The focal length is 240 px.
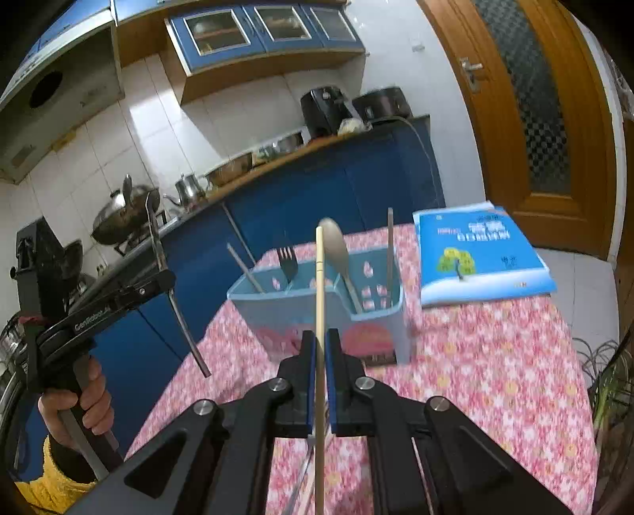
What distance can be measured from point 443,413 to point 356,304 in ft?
0.706

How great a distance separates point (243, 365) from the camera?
1.068 ft

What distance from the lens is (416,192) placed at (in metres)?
1.170

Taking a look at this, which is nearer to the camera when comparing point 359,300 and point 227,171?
point 359,300

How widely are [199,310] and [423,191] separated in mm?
1232

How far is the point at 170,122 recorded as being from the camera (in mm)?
838

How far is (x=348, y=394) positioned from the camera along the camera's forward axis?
76 mm

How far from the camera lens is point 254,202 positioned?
0.701 m

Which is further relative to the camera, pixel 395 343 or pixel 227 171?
pixel 227 171

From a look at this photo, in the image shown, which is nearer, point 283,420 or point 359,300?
point 283,420

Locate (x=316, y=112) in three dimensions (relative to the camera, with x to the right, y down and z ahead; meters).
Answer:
(-0.008, -0.798, 0.997)

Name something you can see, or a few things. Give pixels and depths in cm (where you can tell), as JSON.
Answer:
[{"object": "blue book", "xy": [484, 253], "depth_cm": 30.7}, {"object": "plant", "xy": [606, 376]}, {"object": "pale wooden chopstick", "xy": [319, 277]}, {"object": "dark fork", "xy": [287, 261], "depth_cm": 28.3}, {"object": "light blue utensil holder", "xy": [254, 317], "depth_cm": 26.8}, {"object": "brown spoon", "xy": [337, 245], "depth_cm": 24.7}]

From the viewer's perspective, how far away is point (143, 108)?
0.727 metres

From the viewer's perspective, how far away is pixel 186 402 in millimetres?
294

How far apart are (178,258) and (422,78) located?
4.906 feet

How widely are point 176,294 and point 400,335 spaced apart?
62.3 centimetres

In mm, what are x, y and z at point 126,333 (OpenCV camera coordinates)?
(-556, 168, 532)

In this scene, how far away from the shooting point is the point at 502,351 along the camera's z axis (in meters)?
0.189
